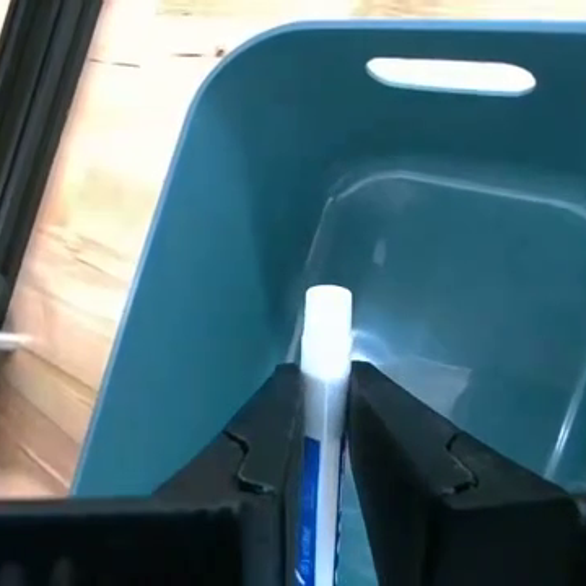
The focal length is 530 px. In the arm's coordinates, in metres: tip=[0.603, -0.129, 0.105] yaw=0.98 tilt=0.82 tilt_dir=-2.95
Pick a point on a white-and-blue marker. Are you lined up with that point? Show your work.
White-and-blue marker: pixel (324, 352)
Going straight down, the gripper lands at: (469, 390)
Gap right in the picture: about 0.007 m, ignoring height (the point only appears left of the landing spot because of the viewpoint)
Gap up in the picture: about 0.006 m
Picture right, in the arm's axes = (cos(yaw), sin(yaw)) = (cos(0.98), sin(0.98)) = (0.557, 0.830)
Picture up, in the arm's axes = (-sin(yaw), cos(yaw)) = (-0.830, 0.557)
Move = gap right * picture right + gap up * picture up = 0.007 * (0.557, 0.830) + 0.006 * (-0.830, 0.557) = (-0.001, 0.009) m
New position = tip + move = (0.603, -0.129) + (-0.001, 0.009) = (0.602, -0.120) m
Length of the move = sqrt((-0.001)^2 + 0.009^2) = 0.009 m
Lined up (within 0.02 m)? 0.009 < 0.02, so yes
